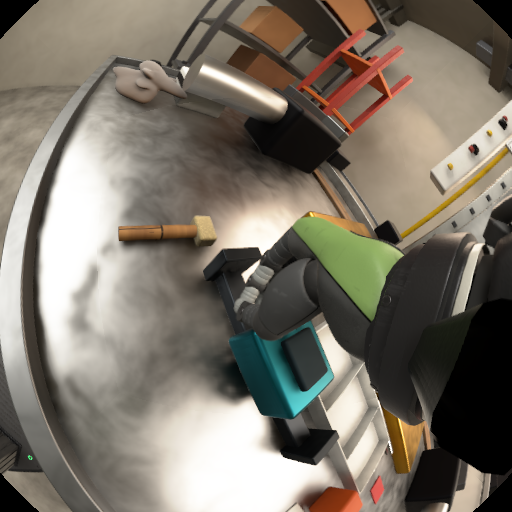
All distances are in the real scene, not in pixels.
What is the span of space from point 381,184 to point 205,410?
2145mm

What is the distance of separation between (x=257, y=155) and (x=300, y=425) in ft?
1.92

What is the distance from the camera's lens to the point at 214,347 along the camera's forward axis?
0.644ft

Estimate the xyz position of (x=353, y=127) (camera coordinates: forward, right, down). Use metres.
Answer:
(1.199, 0.743, -0.980)

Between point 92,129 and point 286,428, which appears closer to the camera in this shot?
point 286,428

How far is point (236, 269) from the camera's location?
0.765 ft

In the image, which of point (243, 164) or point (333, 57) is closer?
point (243, 164)

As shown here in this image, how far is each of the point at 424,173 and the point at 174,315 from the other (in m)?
2.14

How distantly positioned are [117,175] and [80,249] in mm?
124

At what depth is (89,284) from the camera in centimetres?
14.6

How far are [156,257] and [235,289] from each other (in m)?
0.10

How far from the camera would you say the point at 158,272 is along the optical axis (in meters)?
0.20

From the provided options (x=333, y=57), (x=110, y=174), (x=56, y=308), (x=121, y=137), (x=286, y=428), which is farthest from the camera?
(x=333, y=57)

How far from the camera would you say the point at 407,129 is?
1.32 m

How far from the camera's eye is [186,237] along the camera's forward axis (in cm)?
23.6

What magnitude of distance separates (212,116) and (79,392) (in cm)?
65.1

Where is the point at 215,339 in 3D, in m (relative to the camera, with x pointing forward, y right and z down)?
(0.202, -0.044, 0.090)

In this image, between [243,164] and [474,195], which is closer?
[243,164]

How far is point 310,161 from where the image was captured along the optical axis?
0.62 metres

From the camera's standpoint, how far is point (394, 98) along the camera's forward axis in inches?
51.49

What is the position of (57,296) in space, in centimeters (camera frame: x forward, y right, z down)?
(11.9, -18.2, 3.7)

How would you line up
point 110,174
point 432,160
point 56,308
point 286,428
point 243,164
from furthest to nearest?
point 432,160
point 243,164
point 110,174
point 286,428
point 56,308

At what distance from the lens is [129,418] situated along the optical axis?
109 millimetres
